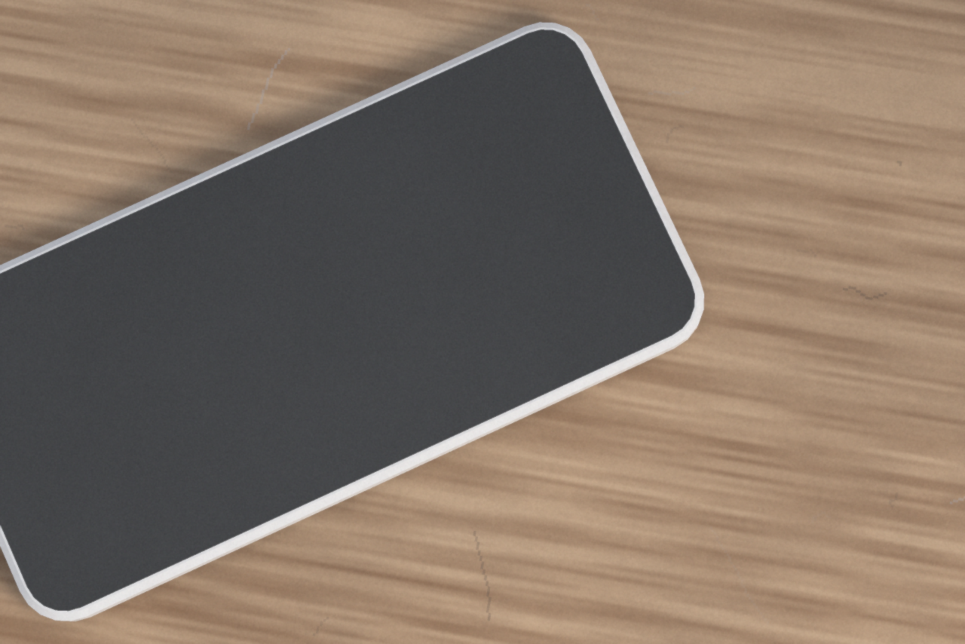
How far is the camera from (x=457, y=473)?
57.0cm

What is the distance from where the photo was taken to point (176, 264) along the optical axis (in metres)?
0.570

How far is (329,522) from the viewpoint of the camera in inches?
22.42

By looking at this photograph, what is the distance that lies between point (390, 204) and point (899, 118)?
0.111 m

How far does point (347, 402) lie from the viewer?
56.5 centimetres

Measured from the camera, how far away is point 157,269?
22.42 inches

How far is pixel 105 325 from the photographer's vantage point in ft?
1.864

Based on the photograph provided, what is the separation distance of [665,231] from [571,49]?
1.74 inches

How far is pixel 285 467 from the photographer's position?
0.563m

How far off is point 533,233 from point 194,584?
0.103m

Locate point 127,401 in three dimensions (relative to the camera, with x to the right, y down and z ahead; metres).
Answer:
(-0.075, 0.017, 0.566)

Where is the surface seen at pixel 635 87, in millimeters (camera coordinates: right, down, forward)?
(33, -51, 580)

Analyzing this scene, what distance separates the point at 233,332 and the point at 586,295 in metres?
0.075

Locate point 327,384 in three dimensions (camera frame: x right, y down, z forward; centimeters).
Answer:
(-3.3, 1.3, 56.5)

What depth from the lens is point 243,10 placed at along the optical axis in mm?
585

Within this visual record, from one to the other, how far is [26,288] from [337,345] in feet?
0.221

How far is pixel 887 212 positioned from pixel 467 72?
0.311 feet

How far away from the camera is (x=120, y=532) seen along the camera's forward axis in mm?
562
